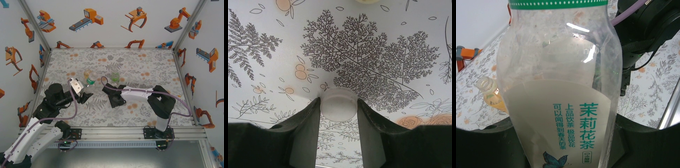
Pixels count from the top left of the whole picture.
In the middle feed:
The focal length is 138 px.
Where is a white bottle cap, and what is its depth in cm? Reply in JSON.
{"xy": [339, 109], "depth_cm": 13.9}
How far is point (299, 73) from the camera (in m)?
0.131
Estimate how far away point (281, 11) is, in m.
0.102
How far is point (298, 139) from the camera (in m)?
0.069
